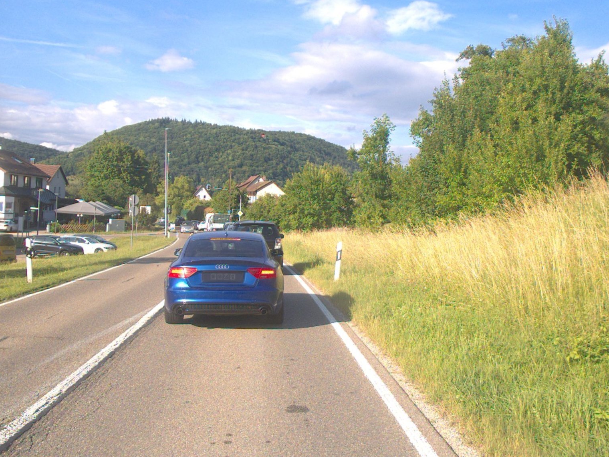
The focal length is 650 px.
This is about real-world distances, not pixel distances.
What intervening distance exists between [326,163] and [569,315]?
6499 centimetres

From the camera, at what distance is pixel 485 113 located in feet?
83.7

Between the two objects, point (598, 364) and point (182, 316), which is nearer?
point (598, 364)

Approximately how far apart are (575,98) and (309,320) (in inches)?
754

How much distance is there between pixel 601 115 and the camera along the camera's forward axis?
81.0 ft

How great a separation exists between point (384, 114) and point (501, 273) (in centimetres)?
2679

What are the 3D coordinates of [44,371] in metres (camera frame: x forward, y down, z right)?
(6.59, 1.40, -2.67)

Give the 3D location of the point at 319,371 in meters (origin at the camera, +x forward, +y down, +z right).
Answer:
(6.89, 1.44, 0.15)

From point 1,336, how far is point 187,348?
2629 millimetres

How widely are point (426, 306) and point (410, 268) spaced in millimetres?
4931

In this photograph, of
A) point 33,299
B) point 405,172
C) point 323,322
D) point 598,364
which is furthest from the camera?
point 405,172

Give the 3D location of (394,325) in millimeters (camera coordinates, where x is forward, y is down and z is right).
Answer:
(9086, 1295, 1254)

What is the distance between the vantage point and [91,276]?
18.5m

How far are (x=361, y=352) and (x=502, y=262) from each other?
147 inches

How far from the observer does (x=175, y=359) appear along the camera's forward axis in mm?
7279

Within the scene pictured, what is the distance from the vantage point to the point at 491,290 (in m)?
10.1

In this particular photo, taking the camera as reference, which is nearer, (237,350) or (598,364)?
(598,364)

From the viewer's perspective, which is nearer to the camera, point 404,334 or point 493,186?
point 404,334

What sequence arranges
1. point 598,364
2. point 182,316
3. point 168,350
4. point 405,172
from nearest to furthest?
point 598,364 → point 168,350 → point 182,316 → point 405,172

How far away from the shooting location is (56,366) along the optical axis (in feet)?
22.6

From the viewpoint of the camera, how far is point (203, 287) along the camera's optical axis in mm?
8984

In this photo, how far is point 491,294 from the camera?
10.1m

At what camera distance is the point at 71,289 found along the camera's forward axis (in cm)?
1475
